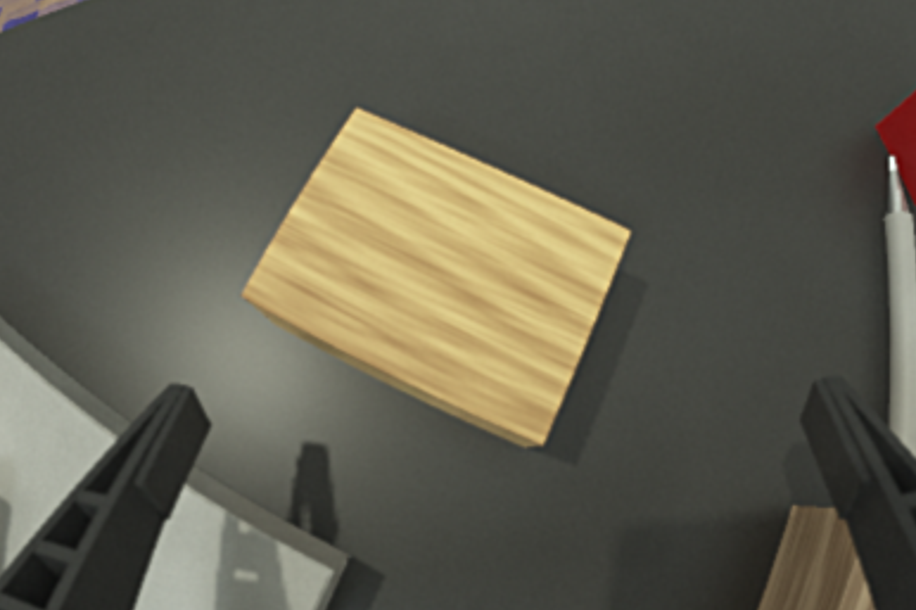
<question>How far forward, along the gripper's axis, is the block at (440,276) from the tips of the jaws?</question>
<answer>0.036 m</answer>
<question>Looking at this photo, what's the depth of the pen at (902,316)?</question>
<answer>0.162 m</answer>
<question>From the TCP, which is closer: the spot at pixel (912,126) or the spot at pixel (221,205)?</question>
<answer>the spot at pixel (221,205)</answer>
